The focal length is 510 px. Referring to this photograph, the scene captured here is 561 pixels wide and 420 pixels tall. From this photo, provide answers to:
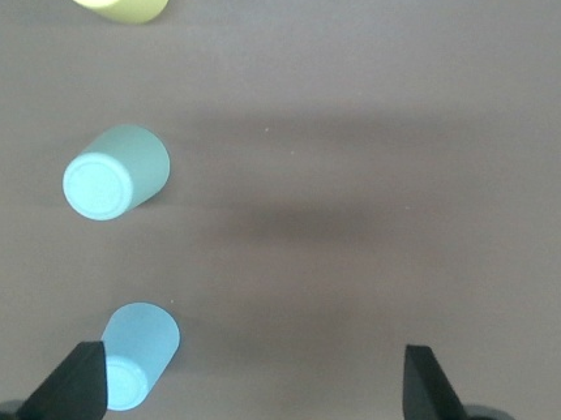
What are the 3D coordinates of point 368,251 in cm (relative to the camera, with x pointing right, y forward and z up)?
(8.7, 50.0, -4.0)

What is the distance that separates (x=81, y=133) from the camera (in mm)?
473

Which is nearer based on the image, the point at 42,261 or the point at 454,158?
the point at 454,158

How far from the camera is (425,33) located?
0.431 meters

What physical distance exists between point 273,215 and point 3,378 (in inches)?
13.72

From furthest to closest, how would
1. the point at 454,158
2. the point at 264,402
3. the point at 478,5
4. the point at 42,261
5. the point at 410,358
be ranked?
1. the point at 264,402
2. the point at 42,261
3. the point at 454,158
4. the point at 478,5
5. the point at 410,358

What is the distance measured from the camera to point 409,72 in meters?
0.443

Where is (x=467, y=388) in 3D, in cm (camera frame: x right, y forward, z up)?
(20.0, 54.7, -19.0)

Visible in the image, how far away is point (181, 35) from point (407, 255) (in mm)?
298

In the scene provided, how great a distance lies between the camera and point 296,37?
0.437 metres

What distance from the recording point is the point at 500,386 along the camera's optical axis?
21.49 inches

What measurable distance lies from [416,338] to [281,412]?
0.555ft

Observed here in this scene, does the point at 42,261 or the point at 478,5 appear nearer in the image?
the point at 478,5

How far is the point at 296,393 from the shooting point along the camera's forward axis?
0.556m

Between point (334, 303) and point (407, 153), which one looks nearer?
point (407, 153)

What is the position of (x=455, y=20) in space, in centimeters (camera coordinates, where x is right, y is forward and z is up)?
(15.4, 42.7, 16.7)

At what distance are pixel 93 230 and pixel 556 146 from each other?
45.1 centimetres

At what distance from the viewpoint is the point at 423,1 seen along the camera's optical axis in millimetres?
423

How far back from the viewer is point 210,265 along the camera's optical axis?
0.511m

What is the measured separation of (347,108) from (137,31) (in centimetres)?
20.0

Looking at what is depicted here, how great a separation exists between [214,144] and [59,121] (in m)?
0.146

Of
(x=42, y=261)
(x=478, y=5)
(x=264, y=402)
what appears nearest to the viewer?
(x=478, y=5)

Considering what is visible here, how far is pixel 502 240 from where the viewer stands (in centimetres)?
49.2
